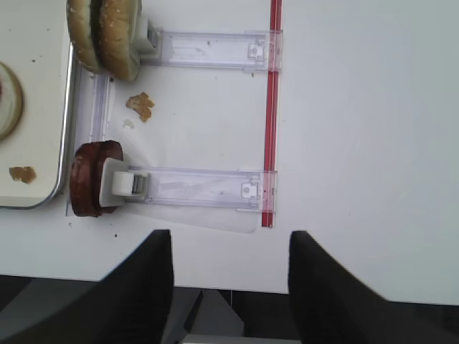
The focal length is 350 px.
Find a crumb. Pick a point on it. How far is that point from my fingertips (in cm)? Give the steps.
Where the fingertips would meet: at (230, 258), depth ≈ 11.9 cm
Crumb: at (139, 103), depth ≈ 33.3 cm
Forward = object depth − fingertip depth = 33.3 − 11.9 = 21.4 cm
Right of the fingertips ≈ -8.7 cm
Down from the fingertips ≈ -8.8 cm
Straight-line distance = √(forward² + right² + down²) = √(21.4² + (-8.7)² + (-8.8)²) = 24.7 cm
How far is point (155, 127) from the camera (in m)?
0.331
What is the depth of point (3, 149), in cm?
33.1
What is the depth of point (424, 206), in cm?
31.5
